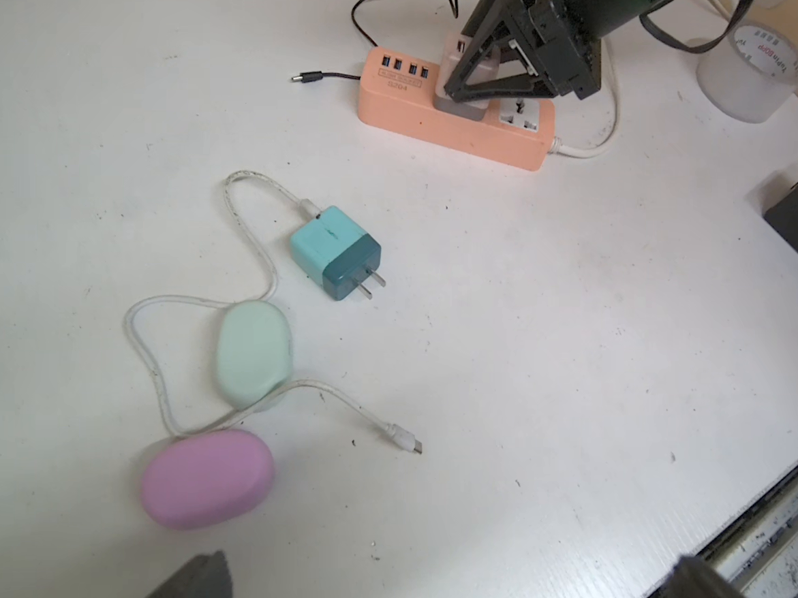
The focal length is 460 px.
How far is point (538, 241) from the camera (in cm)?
35.6
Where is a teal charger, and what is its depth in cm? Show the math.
Pixel: (334, 250)
Edge pixels: (307, 223), (364, 281)
Apparent span = √((364 − 307)² + (281 − 223)²) = 81 px
Physical span ≈ 4.9 cm
Depth = focal length × physical span ÷ apparent span = 460 × 4.9 ÷ 81 = 27.8 cm
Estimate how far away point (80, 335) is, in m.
0.258
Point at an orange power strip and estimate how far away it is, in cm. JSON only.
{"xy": [511, 137], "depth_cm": 35.9}
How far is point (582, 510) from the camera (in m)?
0.277
